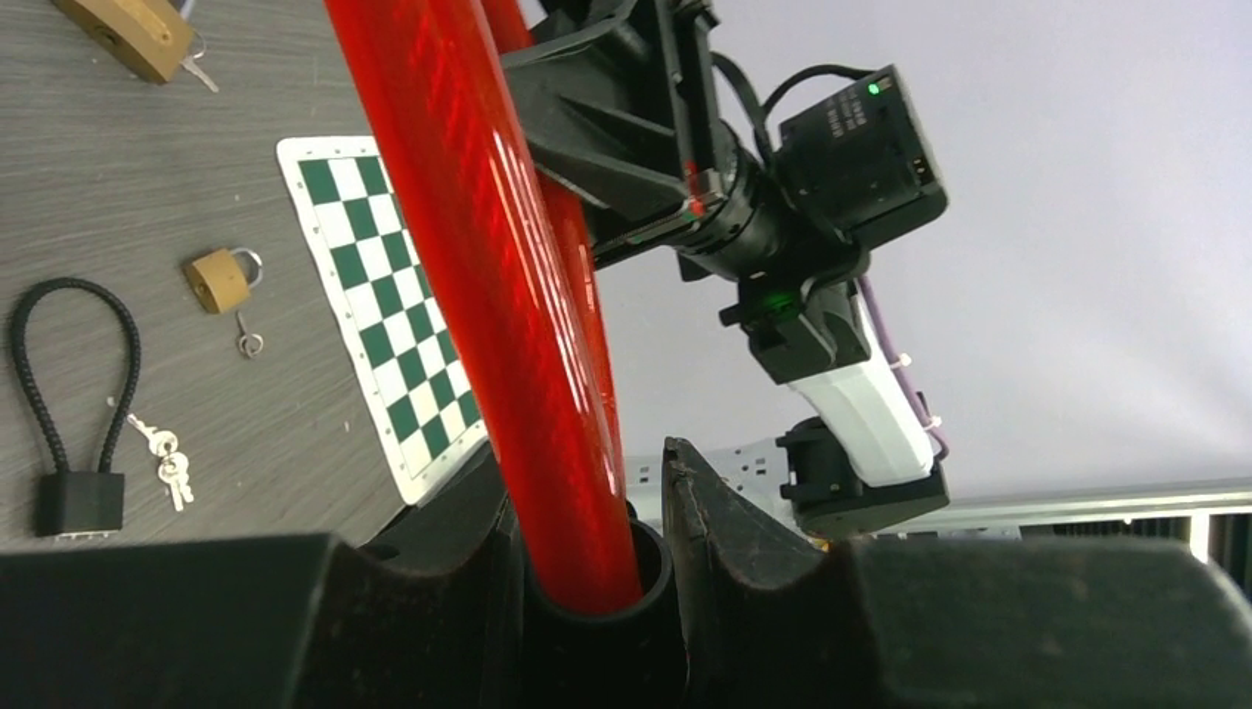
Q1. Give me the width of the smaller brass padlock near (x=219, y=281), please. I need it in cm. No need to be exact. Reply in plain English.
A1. The breadth of the smaller brass padlock near (x=219, y=281) is about 4 centimeters.

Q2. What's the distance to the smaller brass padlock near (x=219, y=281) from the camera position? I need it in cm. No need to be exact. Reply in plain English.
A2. The estimated depth of the smaller brass padlock near (x=219, y=281) from the camera is 42 centimeters.

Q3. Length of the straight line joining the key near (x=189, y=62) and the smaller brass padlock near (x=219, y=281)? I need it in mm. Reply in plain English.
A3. The key near (x=189, y=62) and the smaller brass padlock near (x=219, y=281) are 157 millimeters apart.

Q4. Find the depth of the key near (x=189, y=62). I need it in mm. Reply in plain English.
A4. The distance between the lens and the key near (x=189, y=62) is 439 millimeters.

